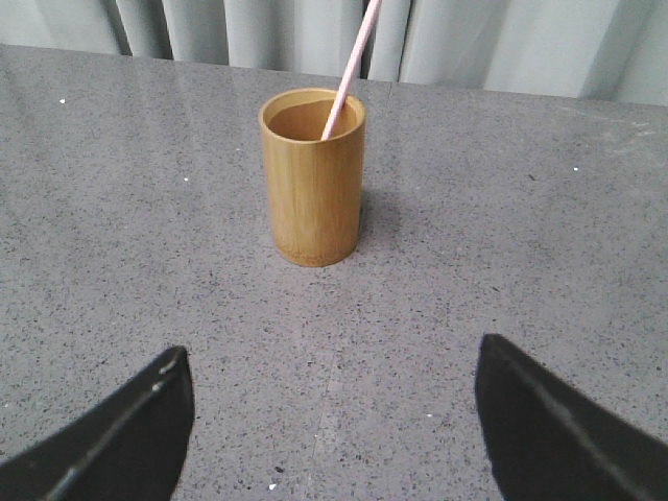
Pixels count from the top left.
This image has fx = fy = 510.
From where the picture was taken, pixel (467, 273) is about 17.5 in away.
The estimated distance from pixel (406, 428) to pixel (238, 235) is 9.1 in.
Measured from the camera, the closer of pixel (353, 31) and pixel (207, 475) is pixel (207, 475).
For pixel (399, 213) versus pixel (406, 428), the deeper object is pixel (399, 213).
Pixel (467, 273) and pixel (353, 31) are 15.2 in apart.
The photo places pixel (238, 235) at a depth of 18.8 in.
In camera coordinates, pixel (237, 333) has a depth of 15.6 in.
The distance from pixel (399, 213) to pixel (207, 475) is 11.3 in.
